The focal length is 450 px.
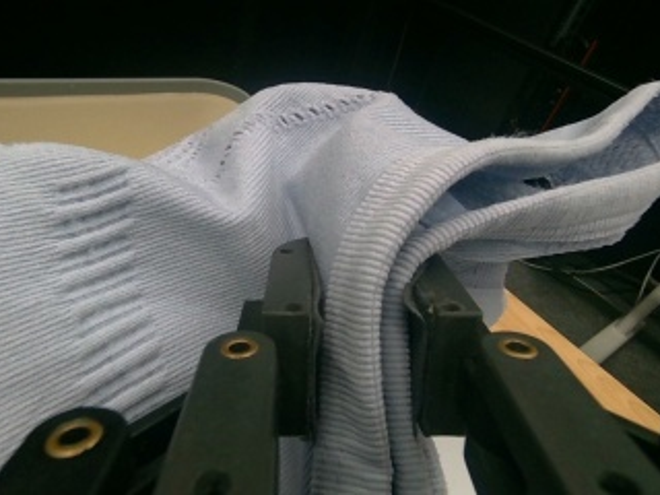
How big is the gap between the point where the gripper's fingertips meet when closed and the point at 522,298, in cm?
160.6

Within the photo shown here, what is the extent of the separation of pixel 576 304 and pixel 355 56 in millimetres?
1145

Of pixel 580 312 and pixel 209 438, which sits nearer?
pixel 209 438

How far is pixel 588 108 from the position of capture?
1632 millimetres

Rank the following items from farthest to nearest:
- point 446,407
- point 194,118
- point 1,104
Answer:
point 194,118 > point 1,104 > point 446,407

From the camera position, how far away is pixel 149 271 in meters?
0.095

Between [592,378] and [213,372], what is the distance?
42.2cm

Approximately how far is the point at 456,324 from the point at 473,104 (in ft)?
4.697

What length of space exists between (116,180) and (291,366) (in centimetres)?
5.1

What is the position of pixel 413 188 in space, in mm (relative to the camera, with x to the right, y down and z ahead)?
(15, -11, 83)

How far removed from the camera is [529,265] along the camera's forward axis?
1.725 meters

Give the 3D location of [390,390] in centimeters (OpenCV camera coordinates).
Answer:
(1.1, 2.7, 8.4)

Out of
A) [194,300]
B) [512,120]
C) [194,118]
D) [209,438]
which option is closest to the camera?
[209,438]

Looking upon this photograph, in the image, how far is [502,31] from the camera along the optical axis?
3.277 ft

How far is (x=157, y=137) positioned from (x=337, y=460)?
0.368m

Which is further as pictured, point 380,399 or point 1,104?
point 1,104

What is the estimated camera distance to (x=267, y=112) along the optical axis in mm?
132

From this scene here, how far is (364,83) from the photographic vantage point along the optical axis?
136.5 cm

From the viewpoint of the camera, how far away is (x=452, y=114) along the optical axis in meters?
1.399

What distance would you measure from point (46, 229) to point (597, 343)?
1.676 metres

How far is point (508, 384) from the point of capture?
6.0 cm

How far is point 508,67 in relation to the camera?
128.5cm

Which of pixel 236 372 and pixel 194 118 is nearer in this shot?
pixel 236 372

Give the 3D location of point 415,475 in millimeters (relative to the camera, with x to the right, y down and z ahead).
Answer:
(16, 43, 85)

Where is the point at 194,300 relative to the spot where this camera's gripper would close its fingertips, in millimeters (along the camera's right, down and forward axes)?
(-36, 6, -9)

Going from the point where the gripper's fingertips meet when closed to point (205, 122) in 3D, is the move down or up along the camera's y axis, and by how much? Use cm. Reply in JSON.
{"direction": "up", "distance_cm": 12.1}

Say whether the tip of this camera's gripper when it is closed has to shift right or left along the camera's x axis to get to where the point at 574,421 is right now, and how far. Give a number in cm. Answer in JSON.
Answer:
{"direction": "right", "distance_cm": 2.4}
